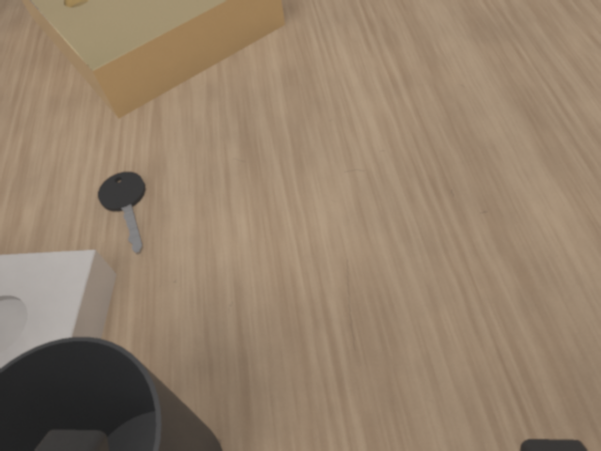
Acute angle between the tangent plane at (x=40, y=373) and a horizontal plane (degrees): 90 deg
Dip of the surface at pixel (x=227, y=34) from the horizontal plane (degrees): 90 deg
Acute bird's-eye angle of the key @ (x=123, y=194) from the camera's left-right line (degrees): 77 deg
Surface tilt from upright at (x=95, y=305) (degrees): 0 deg
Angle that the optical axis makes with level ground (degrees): 55 deg
